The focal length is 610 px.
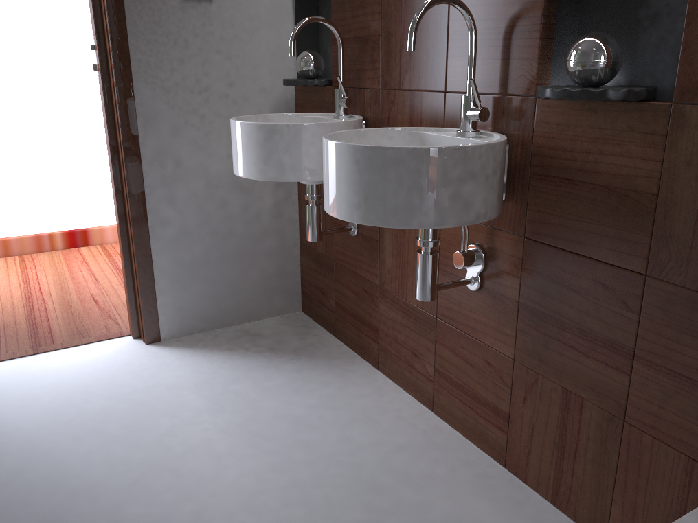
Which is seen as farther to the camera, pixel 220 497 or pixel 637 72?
pixel 220 497

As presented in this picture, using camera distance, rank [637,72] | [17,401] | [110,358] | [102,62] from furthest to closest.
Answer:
[110,358] → [102,62] → [17,401] → [637,72]

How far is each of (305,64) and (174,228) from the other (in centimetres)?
78

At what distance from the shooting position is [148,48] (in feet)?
6.83

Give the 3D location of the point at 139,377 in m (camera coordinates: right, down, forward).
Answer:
(-0.72, 0.40, 2.11)

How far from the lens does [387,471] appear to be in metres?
1.60

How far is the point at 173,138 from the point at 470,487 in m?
1.53

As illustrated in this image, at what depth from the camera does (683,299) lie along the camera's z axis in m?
1.10

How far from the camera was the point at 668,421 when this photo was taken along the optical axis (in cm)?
116

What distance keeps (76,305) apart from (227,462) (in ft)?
4.75

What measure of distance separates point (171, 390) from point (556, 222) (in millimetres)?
1348

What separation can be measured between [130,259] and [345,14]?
3.90ft

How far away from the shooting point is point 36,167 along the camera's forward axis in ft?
11.2

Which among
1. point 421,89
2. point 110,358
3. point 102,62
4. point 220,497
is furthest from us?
point 110,358

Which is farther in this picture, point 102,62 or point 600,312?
point 102,62

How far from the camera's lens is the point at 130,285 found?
2339 mm

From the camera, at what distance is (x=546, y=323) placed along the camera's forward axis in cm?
140

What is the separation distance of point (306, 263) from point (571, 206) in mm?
1412

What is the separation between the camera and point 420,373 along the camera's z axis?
6.23 feet

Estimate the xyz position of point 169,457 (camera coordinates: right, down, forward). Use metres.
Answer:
(-0.49, 0.54, 1.67)

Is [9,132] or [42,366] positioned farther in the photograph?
[9,132]

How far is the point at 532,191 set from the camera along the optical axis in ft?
4.51

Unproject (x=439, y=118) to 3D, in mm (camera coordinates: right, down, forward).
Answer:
(241, -382, 1626)
